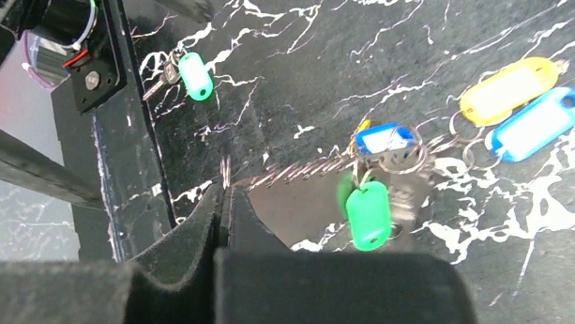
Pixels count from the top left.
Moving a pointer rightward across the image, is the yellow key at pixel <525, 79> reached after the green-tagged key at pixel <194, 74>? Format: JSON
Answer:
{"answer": "yes"}
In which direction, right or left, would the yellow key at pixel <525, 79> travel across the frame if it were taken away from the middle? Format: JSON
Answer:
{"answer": "right"}
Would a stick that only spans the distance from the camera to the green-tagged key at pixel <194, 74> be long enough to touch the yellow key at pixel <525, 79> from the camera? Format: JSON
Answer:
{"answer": "yes"}
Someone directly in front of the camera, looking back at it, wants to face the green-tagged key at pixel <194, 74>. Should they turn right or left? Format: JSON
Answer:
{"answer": "right"}
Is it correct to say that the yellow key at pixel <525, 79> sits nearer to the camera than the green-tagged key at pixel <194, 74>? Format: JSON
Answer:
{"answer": "yes"}
